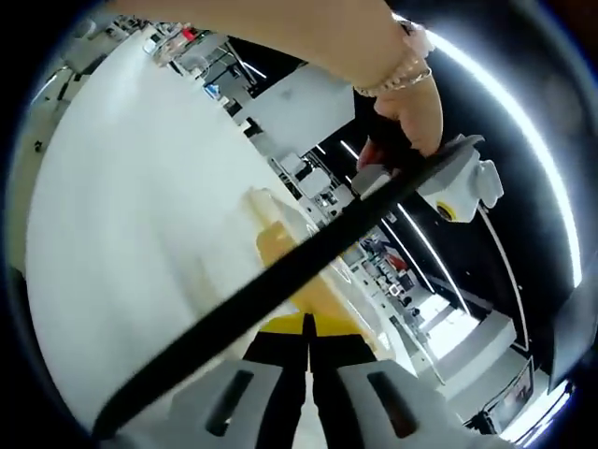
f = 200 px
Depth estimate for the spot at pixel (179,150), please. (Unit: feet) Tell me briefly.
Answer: It's 0.8 feet away.
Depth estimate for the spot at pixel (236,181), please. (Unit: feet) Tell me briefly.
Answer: It's 1.3 feet away.
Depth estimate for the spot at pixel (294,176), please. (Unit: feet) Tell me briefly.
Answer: It's 9.5 feet away.
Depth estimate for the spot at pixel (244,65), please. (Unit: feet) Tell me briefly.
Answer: It's 11.2 feet away.
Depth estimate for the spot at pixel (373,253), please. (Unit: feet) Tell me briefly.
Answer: It's 16.3 feet away.
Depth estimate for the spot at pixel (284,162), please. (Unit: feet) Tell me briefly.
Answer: It's 9.1 feet away.
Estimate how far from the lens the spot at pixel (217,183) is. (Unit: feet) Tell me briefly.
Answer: Estimated at 1.0 feet.
